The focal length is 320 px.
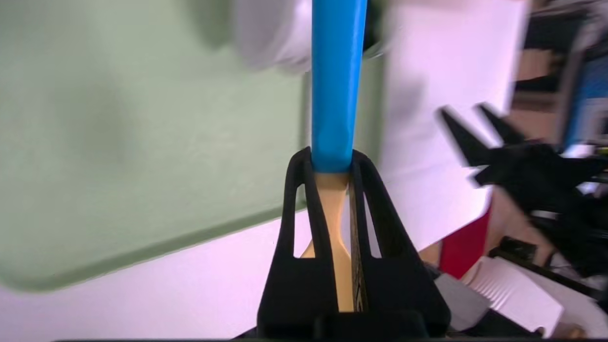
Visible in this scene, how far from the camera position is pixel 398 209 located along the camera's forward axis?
1.568 ft

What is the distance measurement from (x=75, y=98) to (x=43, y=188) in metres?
0.067

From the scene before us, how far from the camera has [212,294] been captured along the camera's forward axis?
32.8 centimetres

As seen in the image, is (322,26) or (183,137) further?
(183,137)

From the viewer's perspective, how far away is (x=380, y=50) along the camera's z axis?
0.298 metres

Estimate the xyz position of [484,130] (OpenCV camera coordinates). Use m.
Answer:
(0.324, -0.073, 0.563)

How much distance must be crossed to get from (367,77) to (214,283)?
0.918 ft

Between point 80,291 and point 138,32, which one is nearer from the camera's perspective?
point 138,32

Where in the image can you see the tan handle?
(334, 204)

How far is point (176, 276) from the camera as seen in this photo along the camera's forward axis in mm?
298

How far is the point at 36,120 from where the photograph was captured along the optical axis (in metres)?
0.203

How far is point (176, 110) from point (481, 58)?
467 millimetres

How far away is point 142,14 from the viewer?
0.717 feet

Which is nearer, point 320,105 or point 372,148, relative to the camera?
point 320,105

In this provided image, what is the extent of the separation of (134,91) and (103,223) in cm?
10.6

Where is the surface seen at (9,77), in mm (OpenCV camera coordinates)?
(-180, -57, 190)

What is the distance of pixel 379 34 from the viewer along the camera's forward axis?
30.9 centimetres

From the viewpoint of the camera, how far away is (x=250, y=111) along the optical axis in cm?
28.9
